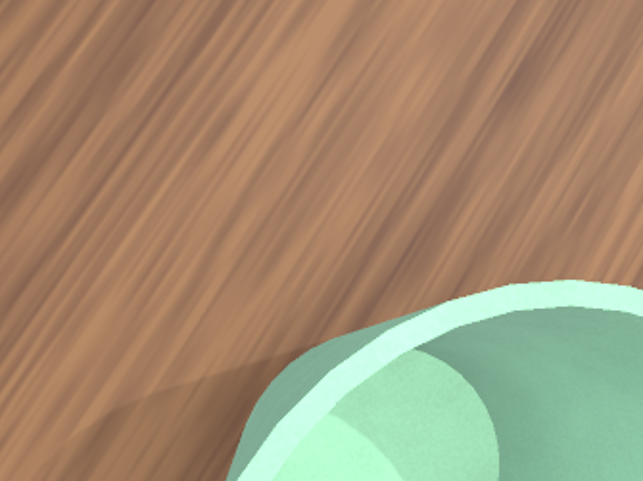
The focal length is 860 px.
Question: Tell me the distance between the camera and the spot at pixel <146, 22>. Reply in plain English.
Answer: That's 185 millimetres.

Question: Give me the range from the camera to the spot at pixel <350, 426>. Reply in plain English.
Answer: 185 millimetres, roughly.

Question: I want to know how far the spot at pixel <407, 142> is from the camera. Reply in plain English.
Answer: The camera is 193 millimetres from the spot at pixel <407, 142>.

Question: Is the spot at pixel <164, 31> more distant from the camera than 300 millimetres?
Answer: no

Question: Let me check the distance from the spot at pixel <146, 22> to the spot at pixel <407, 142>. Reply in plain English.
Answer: 61 millimetres

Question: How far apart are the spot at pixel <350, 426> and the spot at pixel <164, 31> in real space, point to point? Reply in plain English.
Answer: Just about 92 millimetres.

